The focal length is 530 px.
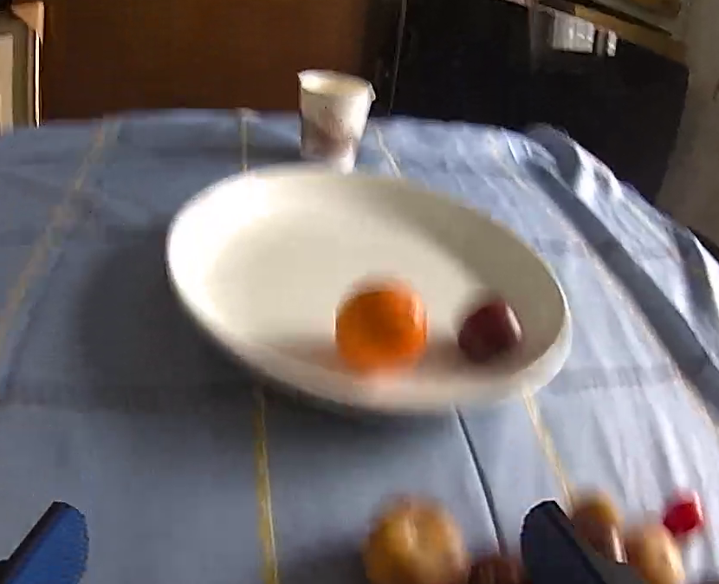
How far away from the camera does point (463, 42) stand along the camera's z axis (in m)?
1.208

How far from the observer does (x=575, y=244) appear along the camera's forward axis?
0.490 metres

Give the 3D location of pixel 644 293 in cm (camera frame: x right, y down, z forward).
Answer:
(25.6, -0.6, 43.1)

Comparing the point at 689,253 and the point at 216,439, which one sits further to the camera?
the point at 689,253

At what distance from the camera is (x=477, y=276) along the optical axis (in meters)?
0.388

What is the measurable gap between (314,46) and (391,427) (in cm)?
116.8

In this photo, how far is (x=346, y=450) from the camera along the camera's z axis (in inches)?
9.75

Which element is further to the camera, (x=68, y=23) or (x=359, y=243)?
(x=68, y=23)

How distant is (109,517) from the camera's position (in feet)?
0.634

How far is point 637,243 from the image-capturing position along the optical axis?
52.3 cm

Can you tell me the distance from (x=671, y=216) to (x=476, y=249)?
1.564 meters

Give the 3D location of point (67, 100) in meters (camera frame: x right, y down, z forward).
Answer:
(-0.686, -0.489, 1.093)

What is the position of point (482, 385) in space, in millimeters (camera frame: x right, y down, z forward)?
(63, 46, 262)

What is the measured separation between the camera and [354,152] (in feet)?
1.721

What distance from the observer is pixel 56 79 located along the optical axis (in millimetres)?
1060

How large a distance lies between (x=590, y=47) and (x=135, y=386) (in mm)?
1471

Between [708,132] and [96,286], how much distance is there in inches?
69.76

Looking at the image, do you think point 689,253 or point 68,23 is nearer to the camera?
point 689,253

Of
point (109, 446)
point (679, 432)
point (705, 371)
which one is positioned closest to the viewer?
point (109, 446)

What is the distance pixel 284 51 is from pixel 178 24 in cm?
26.3

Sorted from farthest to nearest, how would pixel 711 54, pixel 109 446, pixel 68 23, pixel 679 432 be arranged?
pixel 711 54 > pixel 68 23 > pixel 679 432 > pixel 109 446

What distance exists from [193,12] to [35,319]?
108.0 centimetres

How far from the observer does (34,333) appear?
0.271 meters
